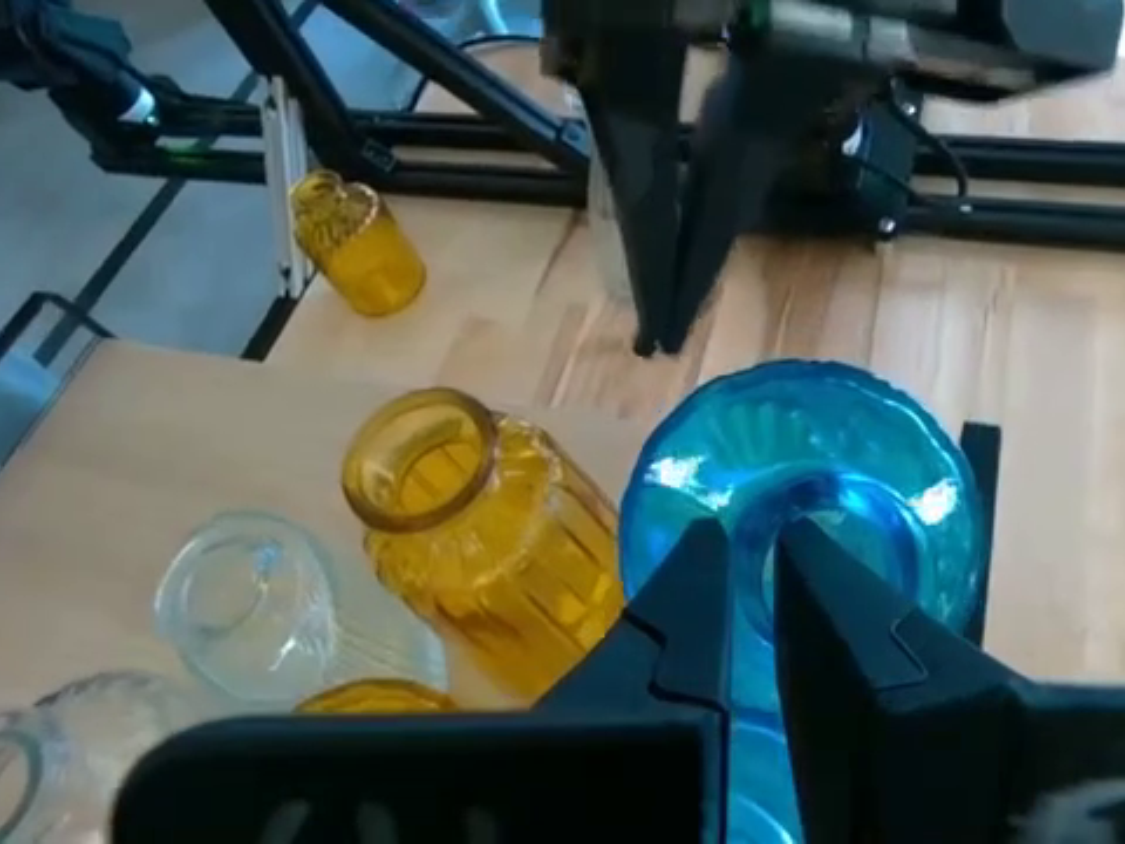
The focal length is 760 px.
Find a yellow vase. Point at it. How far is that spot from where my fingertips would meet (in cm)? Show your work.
Where the fingertips would meet: at (750, 551), depth ~ 10.9 cm
Yellow vase: at (491, 519), depth ~ 17.4 cm
Forward = object depth - fingertip depth = 17.4 - 10.9 = 6.5 cm
Right of the fingertips ~ -5.3 cm
Down from the fingertips ~ 0.4 cm
Distance = sqrt(forward**2 + right**2 + down**2) = sqrt(6.5**2 + (-5.3)**2 + 0.4**2) = 8.4 cm
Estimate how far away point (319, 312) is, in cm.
55.3
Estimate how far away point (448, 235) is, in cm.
56.8
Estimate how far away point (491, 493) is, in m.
0.174
